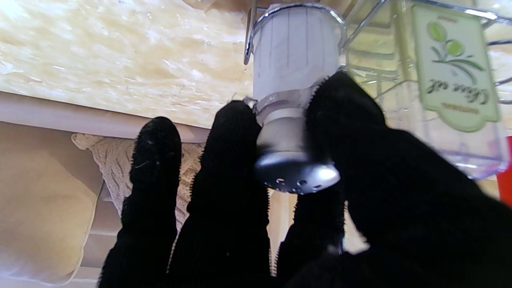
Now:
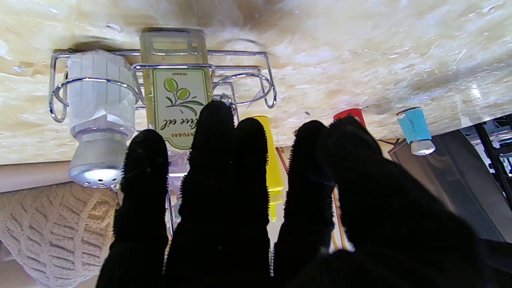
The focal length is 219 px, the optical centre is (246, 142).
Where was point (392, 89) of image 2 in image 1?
out of view
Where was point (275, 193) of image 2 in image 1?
hidden
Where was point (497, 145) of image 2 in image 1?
out of view
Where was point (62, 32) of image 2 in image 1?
out of view
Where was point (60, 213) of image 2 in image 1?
hidden
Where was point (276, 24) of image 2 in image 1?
out of view
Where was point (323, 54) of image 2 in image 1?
out of view
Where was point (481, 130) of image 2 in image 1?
out of view
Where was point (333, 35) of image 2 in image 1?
out of view
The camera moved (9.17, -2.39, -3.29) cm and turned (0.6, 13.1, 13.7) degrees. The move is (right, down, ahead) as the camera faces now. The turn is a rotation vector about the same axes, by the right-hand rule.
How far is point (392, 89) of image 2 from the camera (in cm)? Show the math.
Same point in image 1: out of view, so can't triangulate
Depth ≈ 33.0 cm
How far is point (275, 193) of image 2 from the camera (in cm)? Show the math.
Same point in image 1: hidden, so can't triangulate
Depth ≈ 30.9 cm
